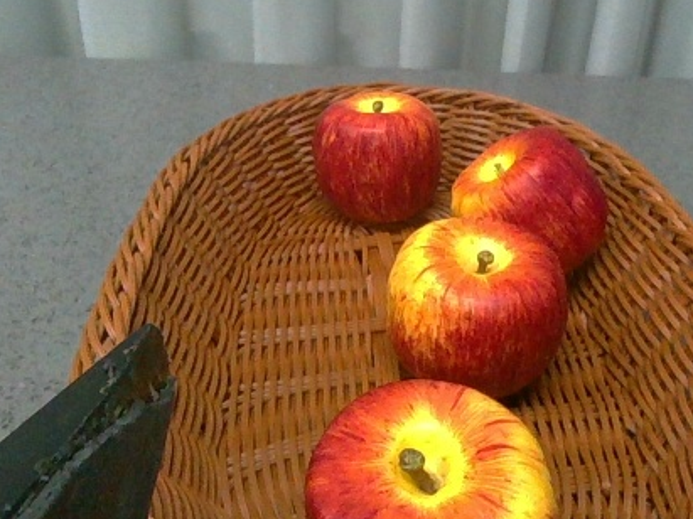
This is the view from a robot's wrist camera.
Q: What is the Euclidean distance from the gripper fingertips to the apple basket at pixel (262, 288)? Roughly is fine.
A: 24 centimeters
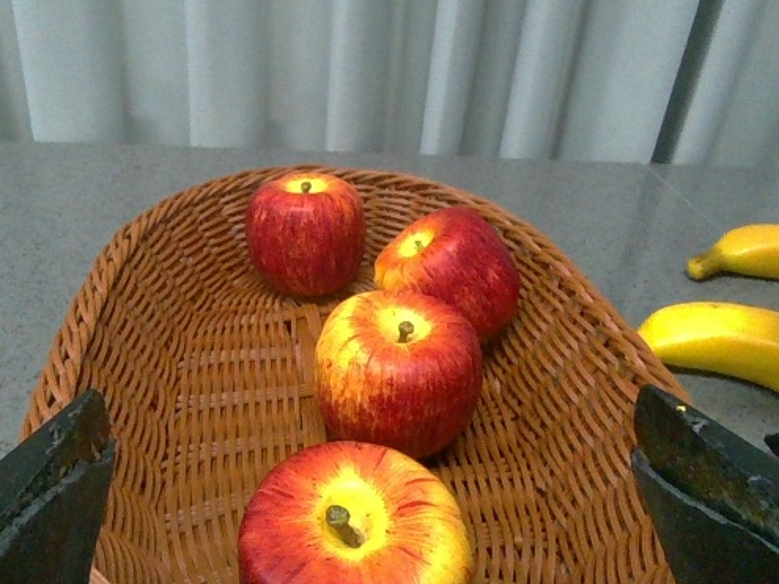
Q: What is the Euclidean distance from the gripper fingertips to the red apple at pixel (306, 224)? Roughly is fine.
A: 24 centimeters
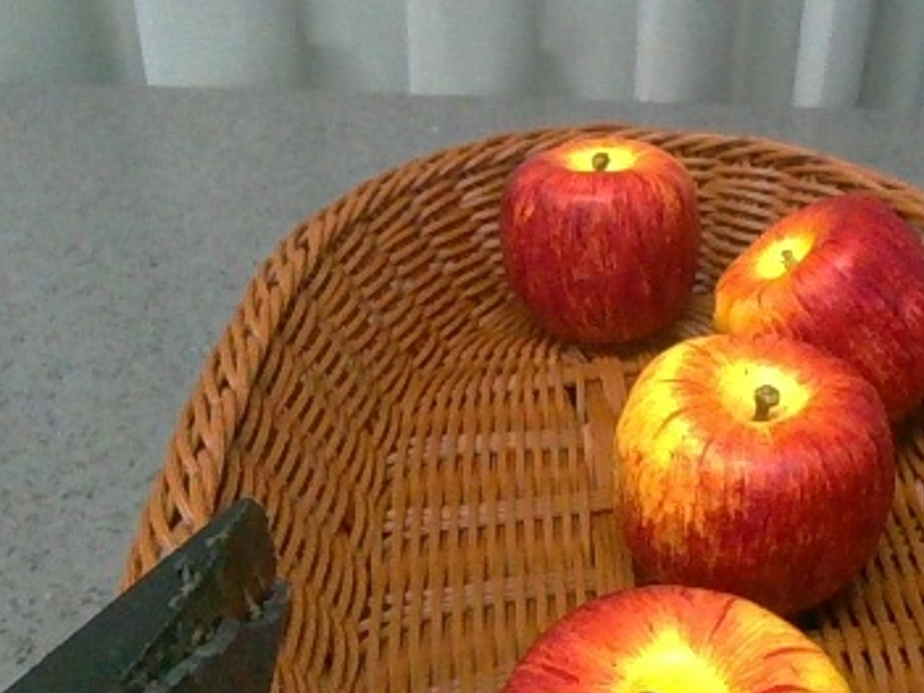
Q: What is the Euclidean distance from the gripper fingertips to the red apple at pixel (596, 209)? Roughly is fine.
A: 24 centimeters
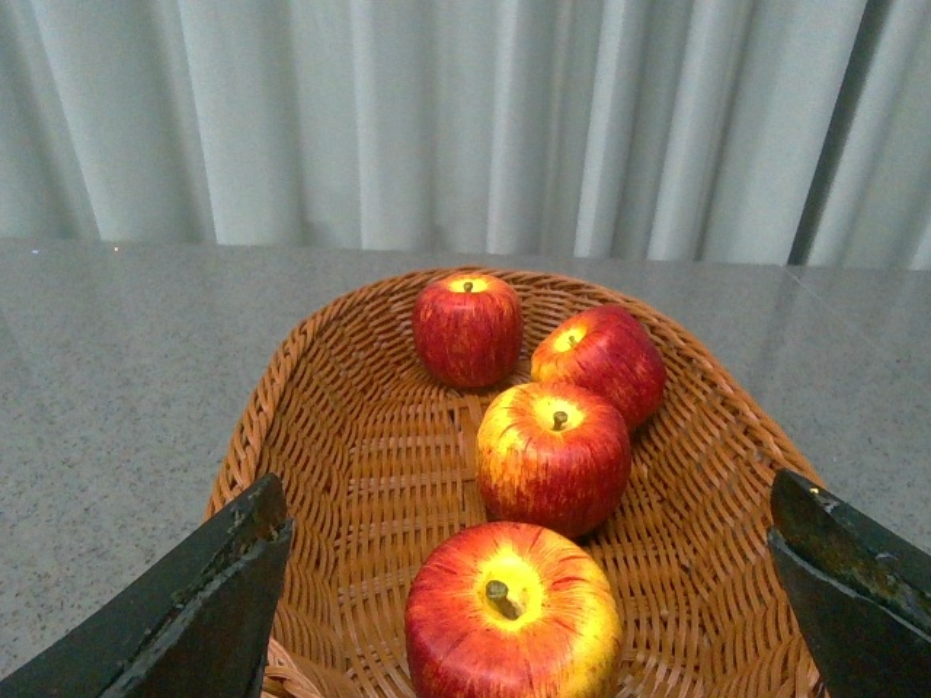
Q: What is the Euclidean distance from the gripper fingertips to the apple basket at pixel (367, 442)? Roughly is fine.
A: 24 centimeters
